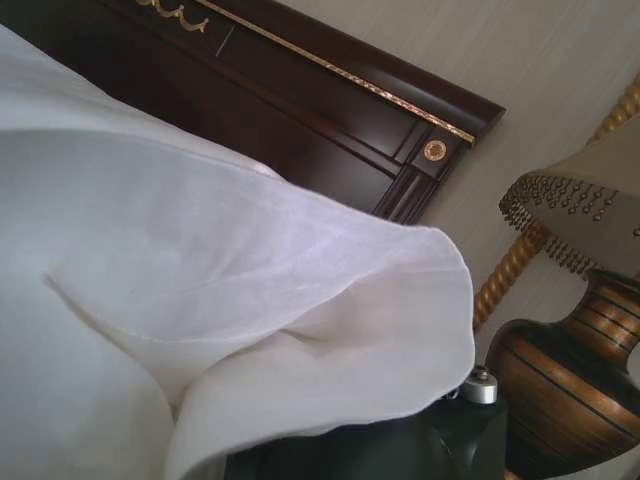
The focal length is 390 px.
The point at 575,51 — depth? [inches] Digits only. 32.5
Which is the closer of the two, the point at 150,109 or the point at 444,220? point at 444,220
At what distance from the camera does the point at 510,56 appear? [inches] Digits only. 34.1
What's the distance to the point at 534,293 from the camera position? [inches] Digits only. 31.9
Please estimate how far the point at 510,56 lies from the point at 534,293. [inches] Digits only. 20.7
which is deeper the point at 189,60 or the point at 522,76 point at 189,60
